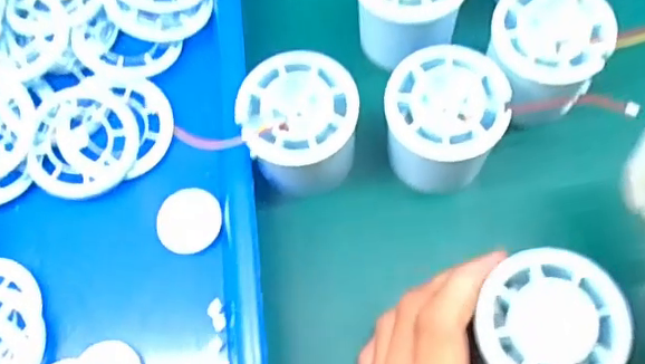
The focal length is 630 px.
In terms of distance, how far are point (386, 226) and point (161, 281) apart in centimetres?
12.2

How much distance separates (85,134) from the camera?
0.329 meters

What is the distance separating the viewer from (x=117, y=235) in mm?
321

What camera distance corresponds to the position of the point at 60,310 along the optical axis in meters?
0.307

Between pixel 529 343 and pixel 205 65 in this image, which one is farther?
pixel 205 65

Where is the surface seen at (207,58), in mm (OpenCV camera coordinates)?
(-62, -66, 340)

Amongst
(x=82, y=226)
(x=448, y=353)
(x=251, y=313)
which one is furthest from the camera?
(x=82, y=226)

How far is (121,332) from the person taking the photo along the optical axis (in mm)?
304

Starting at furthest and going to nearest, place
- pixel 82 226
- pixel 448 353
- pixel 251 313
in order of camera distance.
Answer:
pixel 82 226 → pixel 251 313 → pixel 448 353

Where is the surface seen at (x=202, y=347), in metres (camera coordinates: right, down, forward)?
(-0.057, 0.078, 0.298)

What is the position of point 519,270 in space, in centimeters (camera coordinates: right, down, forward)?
(7.9, 3.6, 25.5)

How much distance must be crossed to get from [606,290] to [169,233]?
199mm

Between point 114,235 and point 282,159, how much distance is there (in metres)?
0.104

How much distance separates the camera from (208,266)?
31.1 cm

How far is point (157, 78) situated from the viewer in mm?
342

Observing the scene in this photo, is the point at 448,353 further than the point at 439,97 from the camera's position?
No

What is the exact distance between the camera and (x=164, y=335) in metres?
0.303

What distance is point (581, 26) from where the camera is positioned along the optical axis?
303mm

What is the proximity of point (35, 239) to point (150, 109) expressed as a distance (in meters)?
0.088

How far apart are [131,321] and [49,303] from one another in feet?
0.136

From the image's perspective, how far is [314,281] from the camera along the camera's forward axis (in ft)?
1.072

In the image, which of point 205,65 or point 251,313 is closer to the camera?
point 251,313

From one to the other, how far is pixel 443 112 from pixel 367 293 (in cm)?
10.3
